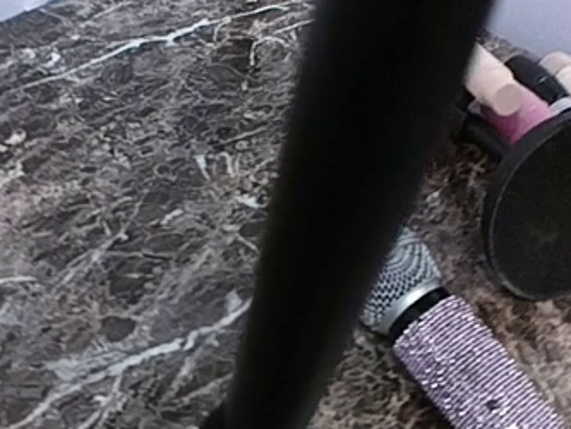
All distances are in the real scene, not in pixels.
How far is pixel (285, 47) located from pixel (45, 43)? A rough figure will do. Tell me briefly.
20 cm
How far is pixel (280, 259) located from pixel (192, 169)? A rough figure will do. Tell me briefly.
31 cm
How far is pixel (326, 347) located from pixel (50, 114)? A rough figure will do. Tell me briefly.
38 cm
Give the depth of pixel (50, 114) relative to the camera. A rough figure will do. Tell me briefly.
Close to 39 cm.
